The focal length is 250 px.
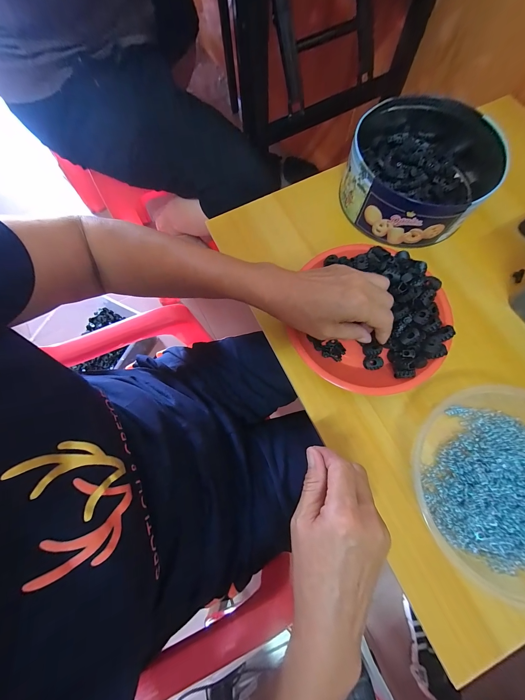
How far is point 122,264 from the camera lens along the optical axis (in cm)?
27.1

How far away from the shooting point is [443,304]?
12.10 inches

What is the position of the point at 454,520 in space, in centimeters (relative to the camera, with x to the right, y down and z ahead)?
(19.5, 17.3, 25.8)

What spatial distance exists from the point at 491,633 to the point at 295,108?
80.8cm

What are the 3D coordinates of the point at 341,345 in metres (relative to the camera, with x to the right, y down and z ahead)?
(0.100, -0.006, 0.322)

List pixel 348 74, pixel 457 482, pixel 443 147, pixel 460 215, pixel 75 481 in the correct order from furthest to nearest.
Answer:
pixel 348 74 > pixel 443 147 > pixel 460 215 > pixel 457 482 > pixel 75 481

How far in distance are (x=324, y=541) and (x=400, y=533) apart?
12.2 cm

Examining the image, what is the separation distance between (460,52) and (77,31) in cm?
70.0

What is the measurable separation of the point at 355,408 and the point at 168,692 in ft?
1.158

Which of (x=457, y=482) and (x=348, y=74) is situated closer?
(x=457, y=482)

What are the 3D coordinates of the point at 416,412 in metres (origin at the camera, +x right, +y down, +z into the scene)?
(0.182, 0.073, 0.299)

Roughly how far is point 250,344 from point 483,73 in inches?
30.33

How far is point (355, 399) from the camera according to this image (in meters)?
0.310

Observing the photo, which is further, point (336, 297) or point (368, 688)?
point (368, 688)

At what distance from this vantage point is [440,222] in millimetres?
317

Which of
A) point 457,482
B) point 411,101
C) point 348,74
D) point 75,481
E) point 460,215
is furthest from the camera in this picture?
point 348,74

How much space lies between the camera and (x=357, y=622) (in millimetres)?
181

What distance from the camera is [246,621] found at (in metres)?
0.284

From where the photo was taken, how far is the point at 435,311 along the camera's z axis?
0.991 feet

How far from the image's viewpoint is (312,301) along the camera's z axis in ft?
0.798

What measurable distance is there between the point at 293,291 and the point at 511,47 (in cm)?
76.8

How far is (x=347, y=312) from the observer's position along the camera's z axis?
9.51 inches

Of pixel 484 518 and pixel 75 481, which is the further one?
pixel 484 518
